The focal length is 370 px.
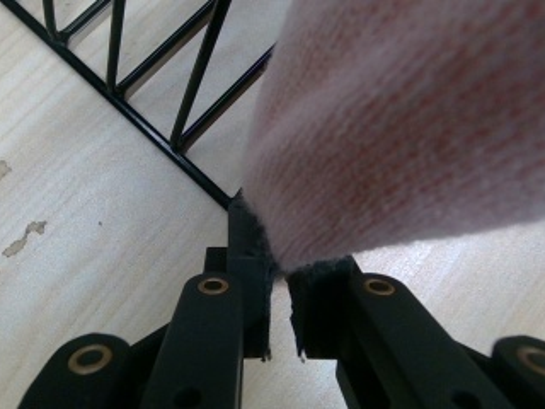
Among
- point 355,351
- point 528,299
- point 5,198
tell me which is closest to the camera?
point 355,351

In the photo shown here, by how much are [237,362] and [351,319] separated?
0.028 m

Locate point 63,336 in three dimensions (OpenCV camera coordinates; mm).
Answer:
(-75, 48, 126)

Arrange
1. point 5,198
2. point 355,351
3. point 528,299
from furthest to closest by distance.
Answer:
point 528,299
point 5,198
point 355,351

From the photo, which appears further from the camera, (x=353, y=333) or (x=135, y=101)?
(x=135, y=101)

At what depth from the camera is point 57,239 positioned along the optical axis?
13.1cm

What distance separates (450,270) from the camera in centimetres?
15.0

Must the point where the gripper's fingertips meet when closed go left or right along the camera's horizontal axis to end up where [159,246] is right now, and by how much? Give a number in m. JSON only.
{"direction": "left", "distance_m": 0.042}

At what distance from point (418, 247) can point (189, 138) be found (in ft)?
0.323

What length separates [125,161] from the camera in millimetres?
138

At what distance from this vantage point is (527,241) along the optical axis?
0.512 feet

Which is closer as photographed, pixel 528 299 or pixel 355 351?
pixel 355 351

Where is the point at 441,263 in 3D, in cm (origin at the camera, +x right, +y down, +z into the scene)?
(6.6, 2.3, 15.0)

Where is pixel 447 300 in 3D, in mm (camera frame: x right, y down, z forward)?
(67, 37, 148)

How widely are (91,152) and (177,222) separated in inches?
1.71

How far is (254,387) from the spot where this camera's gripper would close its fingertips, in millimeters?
63

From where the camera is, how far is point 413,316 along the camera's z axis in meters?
0.067

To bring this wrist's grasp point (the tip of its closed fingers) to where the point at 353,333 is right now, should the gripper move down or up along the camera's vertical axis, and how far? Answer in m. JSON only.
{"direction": "down", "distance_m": 0.018}

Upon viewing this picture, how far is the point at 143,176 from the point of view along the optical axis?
138 mm

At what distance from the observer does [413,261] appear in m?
0.149

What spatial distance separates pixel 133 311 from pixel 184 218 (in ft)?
0.126

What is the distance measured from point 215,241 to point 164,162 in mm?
36

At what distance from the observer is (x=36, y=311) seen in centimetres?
12.6

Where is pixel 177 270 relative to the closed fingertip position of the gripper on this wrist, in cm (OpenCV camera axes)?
(-3.5, 1.7, 2.2)

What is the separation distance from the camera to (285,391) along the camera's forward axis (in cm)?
13.5

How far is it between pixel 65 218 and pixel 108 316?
0.040m

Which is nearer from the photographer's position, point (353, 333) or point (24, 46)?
point (353, 333)
